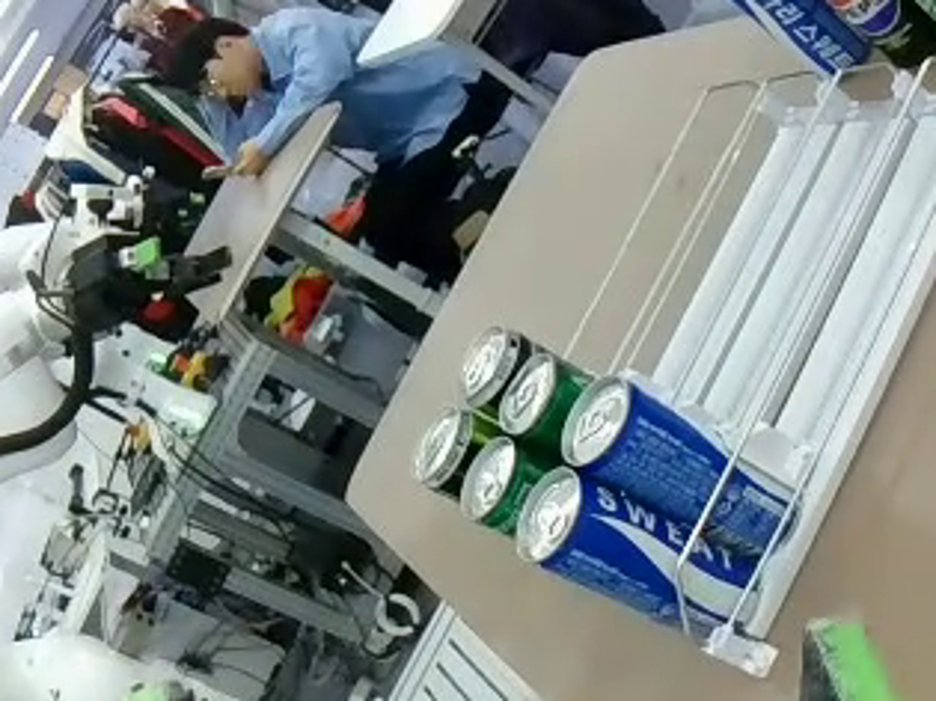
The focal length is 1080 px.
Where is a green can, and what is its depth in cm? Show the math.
Location: (503, 473)
Edges: (480, 520), (520, 450)
Span in pixels = √((520 - 480)² + (520 - 450)²) = 81 px
Real span ≈ 4.5 cm
Depth = focal length × real span / span in pixels = 1080 × 4.5 / 81 = 60.0 cm
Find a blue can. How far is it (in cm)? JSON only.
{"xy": [583, 533], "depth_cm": 53.2}
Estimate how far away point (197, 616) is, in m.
3.385
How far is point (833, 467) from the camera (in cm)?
59.2
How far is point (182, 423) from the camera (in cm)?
259.8
